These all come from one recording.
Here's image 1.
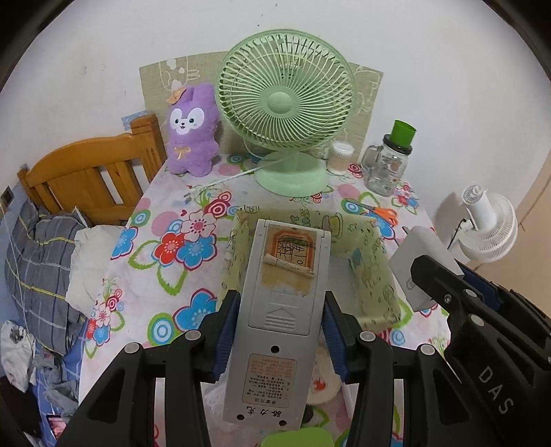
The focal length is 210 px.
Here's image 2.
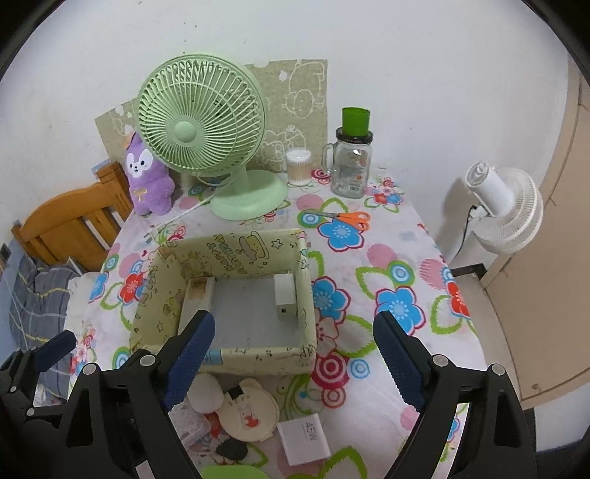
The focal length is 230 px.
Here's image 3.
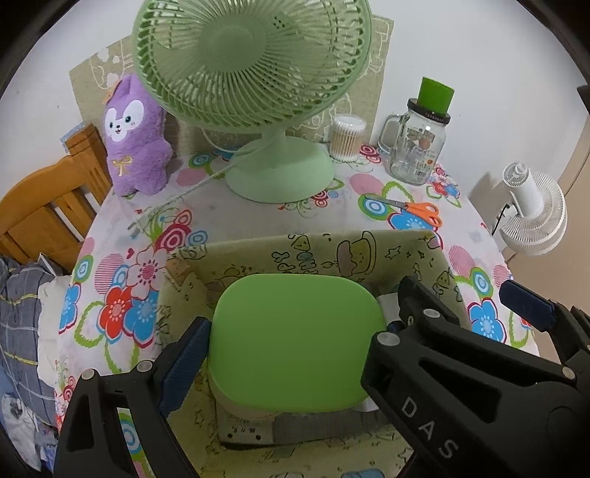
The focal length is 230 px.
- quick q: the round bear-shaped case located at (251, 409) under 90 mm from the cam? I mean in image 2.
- No
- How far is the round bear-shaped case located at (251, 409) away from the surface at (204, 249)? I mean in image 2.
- Approximately 212 mm
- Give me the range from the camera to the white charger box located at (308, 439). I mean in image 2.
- Approximately 179 mm
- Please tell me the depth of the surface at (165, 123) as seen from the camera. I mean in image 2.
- Approximately 250 mm
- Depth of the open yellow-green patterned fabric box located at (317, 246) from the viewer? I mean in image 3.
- Approximately 150 mm
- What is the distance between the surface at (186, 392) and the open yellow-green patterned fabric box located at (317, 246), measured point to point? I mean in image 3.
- Approximately 116 mm
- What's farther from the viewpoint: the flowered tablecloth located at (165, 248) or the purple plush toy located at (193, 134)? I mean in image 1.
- The purple plush toy
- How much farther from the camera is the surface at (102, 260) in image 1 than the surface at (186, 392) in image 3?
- 296 mm
